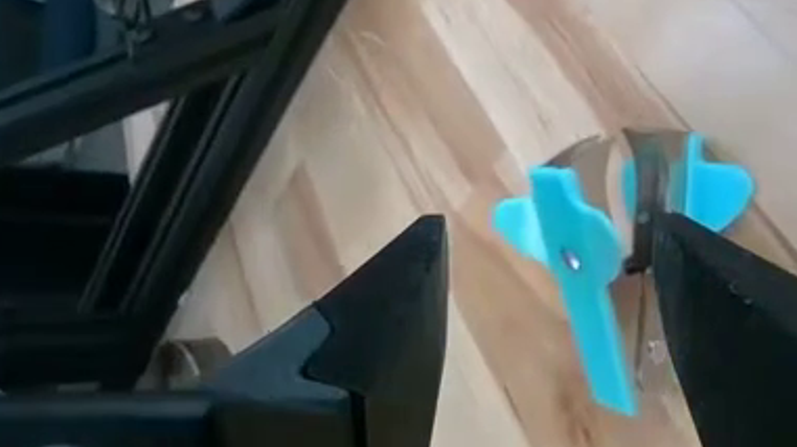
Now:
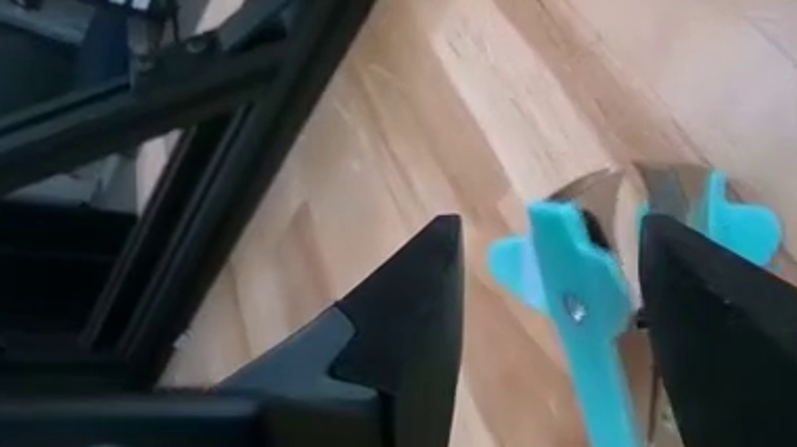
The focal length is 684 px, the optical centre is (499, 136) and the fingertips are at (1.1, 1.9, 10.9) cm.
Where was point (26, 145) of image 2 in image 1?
[24, 118]
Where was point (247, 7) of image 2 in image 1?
out of view
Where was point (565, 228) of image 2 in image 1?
[563, 190]
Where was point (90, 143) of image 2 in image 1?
[88, 113]
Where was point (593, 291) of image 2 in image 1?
[588, 244]
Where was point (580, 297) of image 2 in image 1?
[576, 250]
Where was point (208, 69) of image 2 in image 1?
[203, 39]
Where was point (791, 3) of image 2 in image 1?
out of view
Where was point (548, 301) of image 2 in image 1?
[548, 255]
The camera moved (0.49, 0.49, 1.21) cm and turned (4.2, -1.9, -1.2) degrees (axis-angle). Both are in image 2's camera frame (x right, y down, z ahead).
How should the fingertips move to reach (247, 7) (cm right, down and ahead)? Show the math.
In image 1: out of view, so can't triangulate
Depth by eye ~ 25.5 cm
Right of the camera = (x - centre x) * depth / focal length = (247 - 499) * 25.5 / 684 = -9.4 cm
Down from the camera = (y - centre y) * depth / focal length = (7 - 136) * 25.5 / 684 = -4.8 cm
From the fingertips = (right, down, depth) - fingertips = (-9.4, -4.8, 25.5) - (1.1, 1.9, 10.9) = (-10.5, -6.7, 14.6) cm
Between the fingers? no
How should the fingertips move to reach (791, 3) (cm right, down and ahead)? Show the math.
In image 1: out of view, so can't triangulate
Depth by eye ~ 13.0 cm
Right of the camera = (x - centre x) * depth / focal length = (791 - 499) * 13.0 / 684 = 5.5 cm
Down from the camera = (y - centre y) * depth / focal length = (3 - 136) * 13.0 / 684 = -2.5 cm
From the fingertips = (right, down, depth) - fingertips = (5.5, -2.5, 13.0) - (1.1, 1.9, 10.9) = (4.4, -4.4, 2.1) cm
Between the fingers? no
